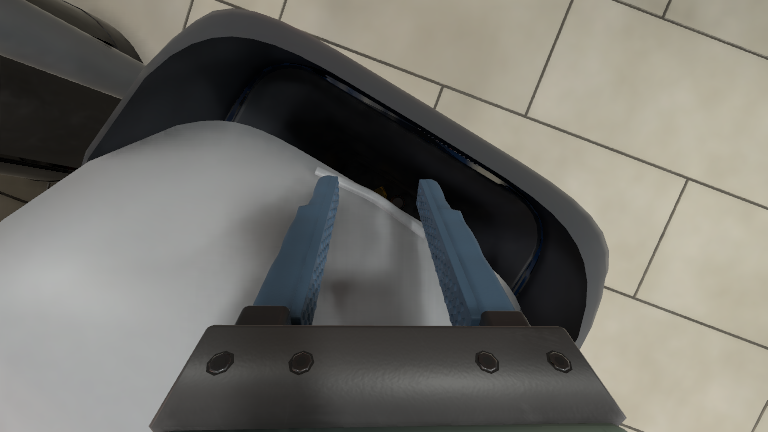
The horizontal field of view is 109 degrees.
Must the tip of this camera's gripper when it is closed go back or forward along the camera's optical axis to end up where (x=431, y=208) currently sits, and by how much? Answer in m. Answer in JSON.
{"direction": "back", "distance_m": 0.034}

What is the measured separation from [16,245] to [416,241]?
7.09 inches

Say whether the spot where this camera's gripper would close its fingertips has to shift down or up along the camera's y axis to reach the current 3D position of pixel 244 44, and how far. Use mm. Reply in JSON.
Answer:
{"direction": "up", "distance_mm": 116}

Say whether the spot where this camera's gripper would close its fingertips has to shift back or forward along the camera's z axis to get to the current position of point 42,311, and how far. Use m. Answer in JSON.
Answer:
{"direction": "back", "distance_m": 0.065}

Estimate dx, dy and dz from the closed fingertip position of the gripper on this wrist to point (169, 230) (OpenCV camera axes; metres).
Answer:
(-0.091, 0.022, -0.045)

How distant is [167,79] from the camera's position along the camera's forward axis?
0.181 metres

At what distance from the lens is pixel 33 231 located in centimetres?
11.2

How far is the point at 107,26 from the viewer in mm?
607

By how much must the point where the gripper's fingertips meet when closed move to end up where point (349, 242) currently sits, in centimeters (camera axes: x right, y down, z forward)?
(-1.6, 3.0, -1.5)

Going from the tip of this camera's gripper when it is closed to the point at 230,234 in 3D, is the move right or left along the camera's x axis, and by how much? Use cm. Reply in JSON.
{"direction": "left", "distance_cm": 6.8}

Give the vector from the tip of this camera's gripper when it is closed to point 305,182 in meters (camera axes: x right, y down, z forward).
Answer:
(-0.045, -0.005, 0.005)

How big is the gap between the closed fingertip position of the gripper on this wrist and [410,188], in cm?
41.2

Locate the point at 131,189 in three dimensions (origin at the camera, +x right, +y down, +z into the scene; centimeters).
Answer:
(-11.6, -1.2, 12.7)

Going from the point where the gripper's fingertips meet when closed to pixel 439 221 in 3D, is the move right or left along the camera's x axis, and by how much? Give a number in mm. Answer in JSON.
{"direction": "right", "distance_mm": 28}

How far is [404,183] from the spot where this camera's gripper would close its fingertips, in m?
0.393

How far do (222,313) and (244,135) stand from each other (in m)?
0.120

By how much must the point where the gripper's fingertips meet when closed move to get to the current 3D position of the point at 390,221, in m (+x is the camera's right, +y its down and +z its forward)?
(0.008, 0.019, 0.018)

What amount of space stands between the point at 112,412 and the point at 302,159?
0.153 metres

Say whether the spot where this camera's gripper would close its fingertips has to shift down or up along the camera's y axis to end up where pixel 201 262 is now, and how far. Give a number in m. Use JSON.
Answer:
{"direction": "down", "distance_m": 0.036}

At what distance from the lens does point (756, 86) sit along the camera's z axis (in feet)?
2.031
